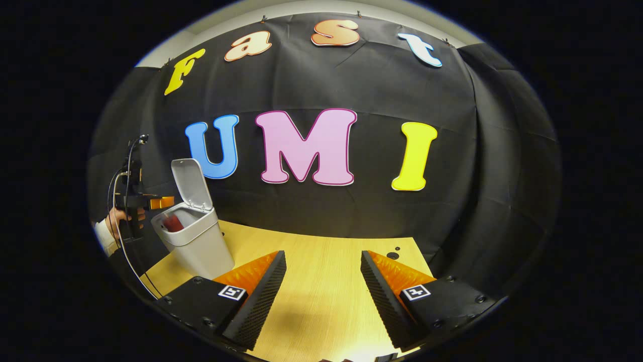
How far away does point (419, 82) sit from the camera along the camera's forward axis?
483 mm

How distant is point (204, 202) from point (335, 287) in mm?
588

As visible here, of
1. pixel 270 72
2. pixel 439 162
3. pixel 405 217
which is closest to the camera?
pixel 270 72

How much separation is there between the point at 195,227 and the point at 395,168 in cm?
79.5

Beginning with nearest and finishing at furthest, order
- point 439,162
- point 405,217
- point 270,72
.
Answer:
point 270,72 < point 439,162 < point 405,217

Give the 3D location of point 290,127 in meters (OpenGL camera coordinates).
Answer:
(-0.130, 0.263, -0.606)

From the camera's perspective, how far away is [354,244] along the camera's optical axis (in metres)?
0.76

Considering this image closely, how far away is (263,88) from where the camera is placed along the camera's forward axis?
21.08 inches

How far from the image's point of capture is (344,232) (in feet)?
2.62

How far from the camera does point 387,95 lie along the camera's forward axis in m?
0.53

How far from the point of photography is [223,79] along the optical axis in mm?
477

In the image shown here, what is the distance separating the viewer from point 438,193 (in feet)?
2.21

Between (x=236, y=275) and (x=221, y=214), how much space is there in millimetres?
831

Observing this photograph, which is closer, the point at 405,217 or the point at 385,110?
the point at 385,110

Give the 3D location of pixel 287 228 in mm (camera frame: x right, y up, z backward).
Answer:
(-184, -260, -812)

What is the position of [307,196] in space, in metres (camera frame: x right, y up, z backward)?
(-0.069, -0.060, -0.726)

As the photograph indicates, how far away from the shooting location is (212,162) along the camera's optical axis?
618 mm

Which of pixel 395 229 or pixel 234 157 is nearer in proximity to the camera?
pixel 234 157

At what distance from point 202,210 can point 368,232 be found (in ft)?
2.54

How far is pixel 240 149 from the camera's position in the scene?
0.64 meters

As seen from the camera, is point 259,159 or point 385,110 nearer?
point 385,110

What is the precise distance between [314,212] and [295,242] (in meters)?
0.20

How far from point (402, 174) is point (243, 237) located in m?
0.86
